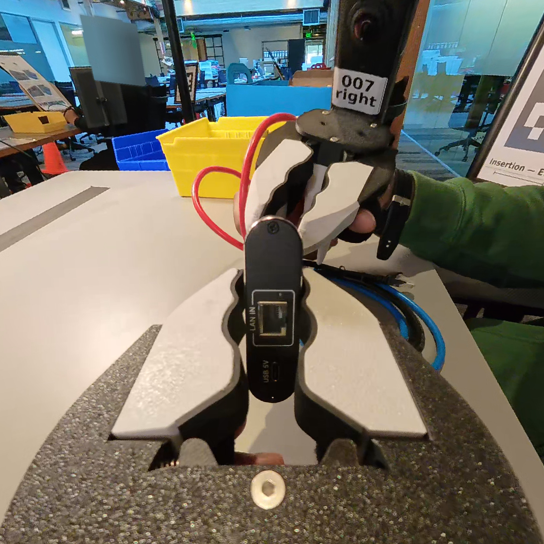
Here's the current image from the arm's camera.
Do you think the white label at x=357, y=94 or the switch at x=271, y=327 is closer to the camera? the switch
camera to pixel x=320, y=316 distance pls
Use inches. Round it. roughly 4 inches
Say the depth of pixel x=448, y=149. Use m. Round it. roughly 4.16 metres
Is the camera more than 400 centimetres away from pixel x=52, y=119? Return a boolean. false
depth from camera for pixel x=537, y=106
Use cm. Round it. roughly 56 centimetres
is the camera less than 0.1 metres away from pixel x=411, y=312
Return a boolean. false
